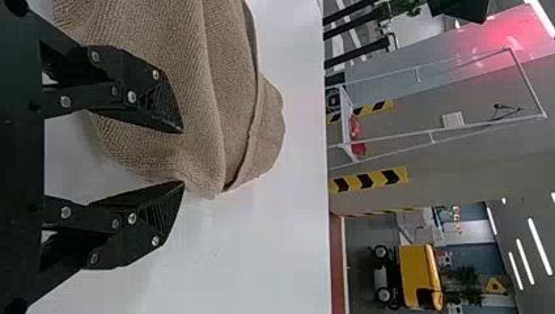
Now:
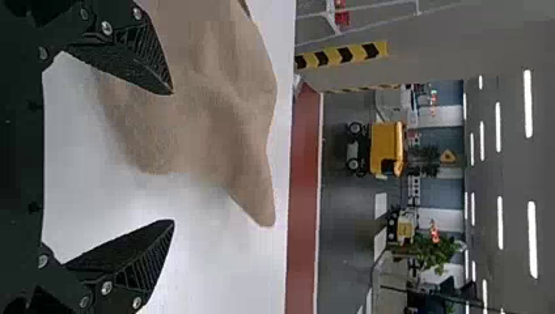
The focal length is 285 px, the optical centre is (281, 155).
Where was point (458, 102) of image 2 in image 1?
[484, 217]
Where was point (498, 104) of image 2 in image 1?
[530, 220]
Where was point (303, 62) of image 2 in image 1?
hidden
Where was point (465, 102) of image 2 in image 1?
[491, 216]
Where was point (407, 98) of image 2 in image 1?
[429, 215]
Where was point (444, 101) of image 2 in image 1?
[468, 216]
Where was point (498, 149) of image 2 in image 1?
[548, 271]
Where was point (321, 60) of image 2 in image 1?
[341, 187]
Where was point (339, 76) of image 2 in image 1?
[361, 201]
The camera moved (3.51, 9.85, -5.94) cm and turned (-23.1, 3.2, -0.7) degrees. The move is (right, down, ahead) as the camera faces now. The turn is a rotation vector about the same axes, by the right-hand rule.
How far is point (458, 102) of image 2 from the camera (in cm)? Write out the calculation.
Same point in image 1: (484, 217)
Lens distortion: small
Corrected for the turn = (484, 217) rotated by (23.1, -3.2, 0.7) degrees = (460, 103)
Disparity in x = 460 - 458 = 2 px, too small to triangulate
Depth ≈ 1276.8 cm
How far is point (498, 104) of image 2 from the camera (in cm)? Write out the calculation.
Same point in image 1: (530, 220)
Lens distortion: small
Corrected for the turn = (530, 220) rotated by (23.1, -3.2, 0.7) degrees = (501, 106)
Disparity in x = 501 - 498 = 3 px, too small to triangulate
Depth ≈ 714.7 cm
